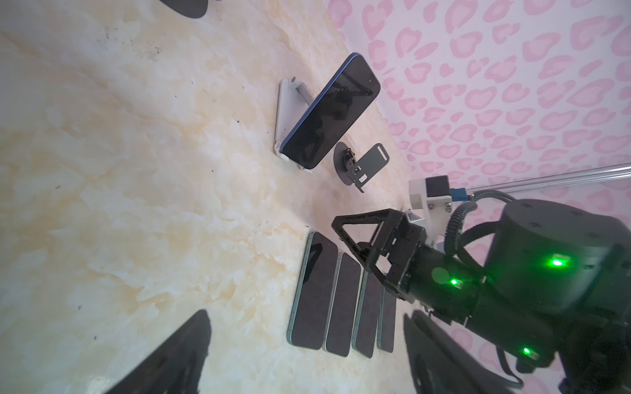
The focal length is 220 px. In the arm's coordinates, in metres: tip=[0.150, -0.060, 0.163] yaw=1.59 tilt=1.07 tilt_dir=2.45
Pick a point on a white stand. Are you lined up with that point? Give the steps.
White stand: pixel (294, 95)
Going straight down, the gripper lands at: (164, 293)
Offset right in the picture ≈ 0.144 m
Offset up in the picture ≈ 0.267 m
Picture right, in the arm's axes = (cos(yaw), sin(yaw)) = (cos(1.59), sin(1.59)) = (-0.019, 1.000)
Picture up, in the arm's axes = (-sin(yaw), cos(yaw)) = (-1.000, -0.019)
Move = offset right · picture right + offset up · picture up = 0.144 · (-0.019, 1.000) + 0.267 · (-1.000, -0.019) = (-0.270, 0.139) m
Goal = tip + move = (0.150, -0.060) + (-0.270, 0.139) = (-0.120, 0.079) m
Length of the move = √((-0.270)² + 0.139²) = 0.304 m
Lined up (within 0.02 m)? 0.304 ≥ 0.02, so no
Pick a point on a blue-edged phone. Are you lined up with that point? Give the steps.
Blue-edged phone: pixel (351, 89)
Going straight down, the gripper lands at: (164, 293)
Offset right in the picture ≈ 0.139 m
Offset up in the picture ≈ 0.219 m
Picture right, in the arm's axes = (cos(yaw), sin(yaw)) = (cos(1.59), sin(1.59)) = (-0.019, 1.000)
Picture up, in the arm's axes = (-sin(yaw), cos(yaw)) = (-1.000, -0.019)
Move = offset right · picture right + offset up · picture up = 0.139 · (-0.019, 1.000) + 0.219 · (-1.000, -0.019) = (-0.222, 0.135) m
Goal = tip + move = (0.150, -0.060) + (-0.222, 0.135) = (-0.072, 0.075) m
Length of the move = √((-0.222)² + 0.135²) = 0.260 m
Lined up (within 0.02 m)? 0.260 ≥ 0.02, so no
